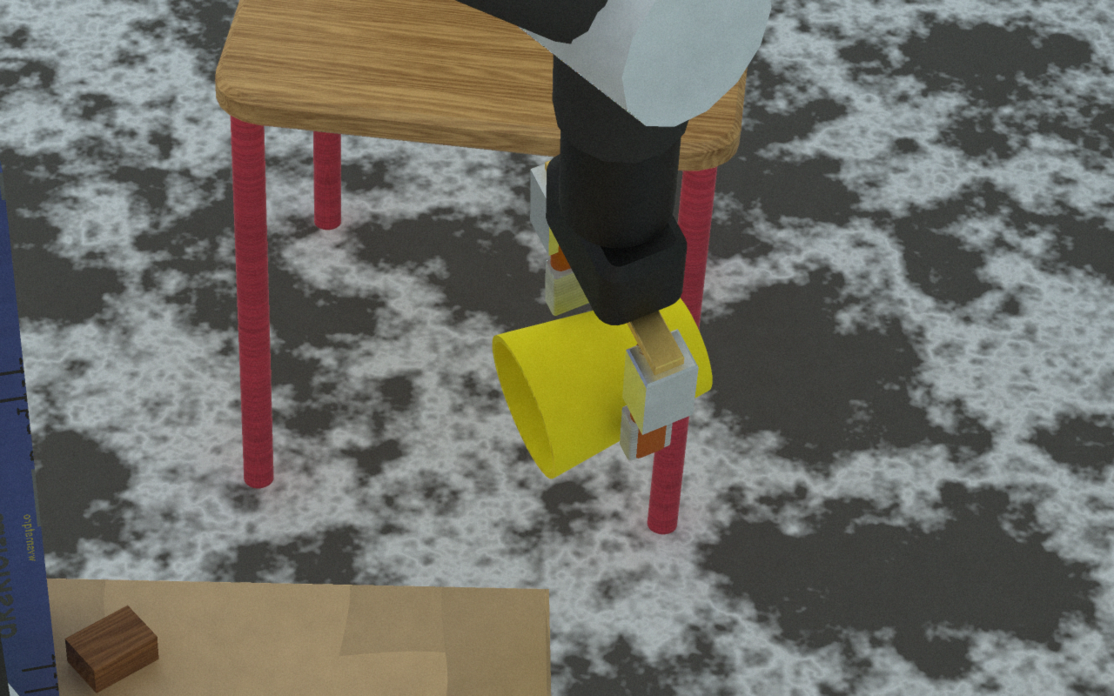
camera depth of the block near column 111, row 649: 1.197 m
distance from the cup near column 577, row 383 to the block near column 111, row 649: 0.232 m
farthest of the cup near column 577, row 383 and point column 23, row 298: point column 23, row 298
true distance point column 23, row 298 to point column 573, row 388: 1.710 m
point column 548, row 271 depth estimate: 1.182 m
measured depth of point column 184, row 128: 2.999 m
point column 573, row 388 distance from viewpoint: 1.163 m
